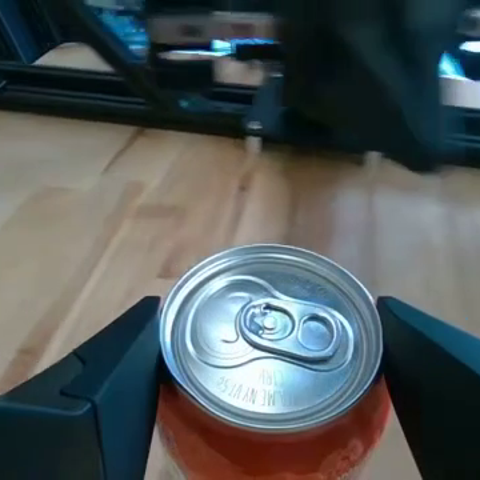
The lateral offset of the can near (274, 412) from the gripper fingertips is 0.3 centimetres left.
